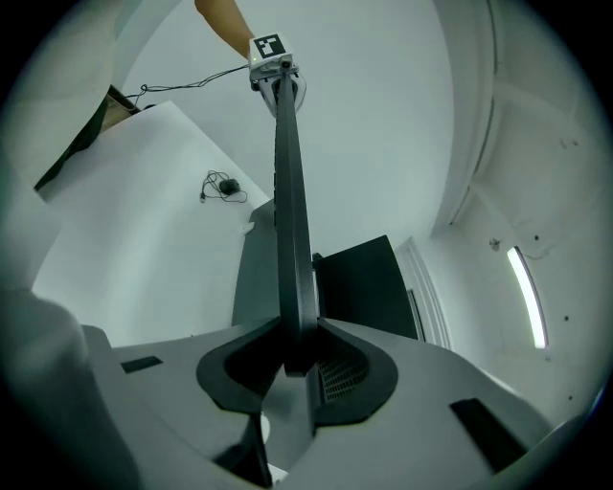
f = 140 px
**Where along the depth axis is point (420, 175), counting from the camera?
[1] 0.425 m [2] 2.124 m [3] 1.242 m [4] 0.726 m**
[3]

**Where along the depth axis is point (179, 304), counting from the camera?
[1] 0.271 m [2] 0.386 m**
[1]

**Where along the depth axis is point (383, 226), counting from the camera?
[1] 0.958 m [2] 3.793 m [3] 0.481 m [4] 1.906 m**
[4]

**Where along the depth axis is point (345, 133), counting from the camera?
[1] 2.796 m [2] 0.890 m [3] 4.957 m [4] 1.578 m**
[2]

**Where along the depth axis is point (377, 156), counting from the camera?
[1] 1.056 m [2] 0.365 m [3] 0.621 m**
[1]

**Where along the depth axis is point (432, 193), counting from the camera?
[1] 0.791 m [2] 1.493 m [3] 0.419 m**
[2]

